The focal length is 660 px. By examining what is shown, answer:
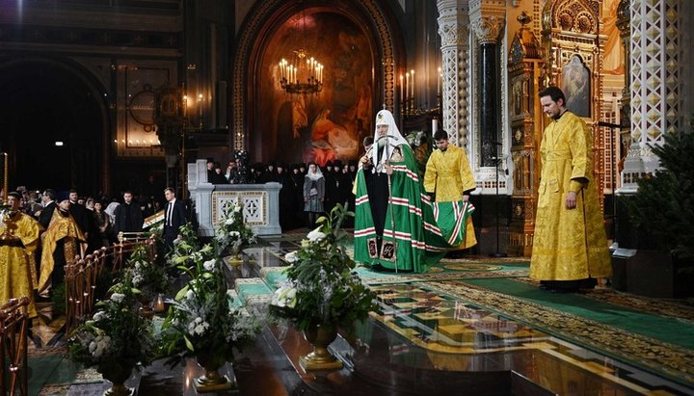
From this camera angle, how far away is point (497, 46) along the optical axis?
1192 cm

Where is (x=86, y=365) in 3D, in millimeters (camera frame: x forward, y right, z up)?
(4156, -1639, -1054)

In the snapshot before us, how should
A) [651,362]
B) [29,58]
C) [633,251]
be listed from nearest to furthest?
1. [651,362]
2. [633,251]
3. [29,58]

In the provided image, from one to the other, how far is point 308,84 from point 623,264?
1510 cm

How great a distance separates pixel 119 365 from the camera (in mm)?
4137

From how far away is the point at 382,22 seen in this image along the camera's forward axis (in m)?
21.0

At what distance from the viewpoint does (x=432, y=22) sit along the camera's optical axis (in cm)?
1809

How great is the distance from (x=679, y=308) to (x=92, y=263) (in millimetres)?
6246

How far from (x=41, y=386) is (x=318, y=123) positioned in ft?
59.4

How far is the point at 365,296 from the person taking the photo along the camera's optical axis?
4.28 meters

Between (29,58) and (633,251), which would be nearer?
(633,251)

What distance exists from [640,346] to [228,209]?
8470mm

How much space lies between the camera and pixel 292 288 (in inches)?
164

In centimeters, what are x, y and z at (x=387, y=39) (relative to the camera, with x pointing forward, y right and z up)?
(2086, 129, 499)

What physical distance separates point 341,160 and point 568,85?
11.9 metres

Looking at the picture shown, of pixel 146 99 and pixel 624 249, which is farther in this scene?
pixel 146 99

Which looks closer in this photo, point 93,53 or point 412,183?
point 412,183

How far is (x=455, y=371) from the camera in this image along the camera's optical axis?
12.5 feet

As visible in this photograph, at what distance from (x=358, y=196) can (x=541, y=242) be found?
8.91 ft

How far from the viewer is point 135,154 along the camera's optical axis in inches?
1021

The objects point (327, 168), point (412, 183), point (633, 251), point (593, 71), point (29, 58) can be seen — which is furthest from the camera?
point (29, 58)

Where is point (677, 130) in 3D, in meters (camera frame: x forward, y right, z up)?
(6.75, 3.37, 0.69)

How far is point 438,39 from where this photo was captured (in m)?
17.6
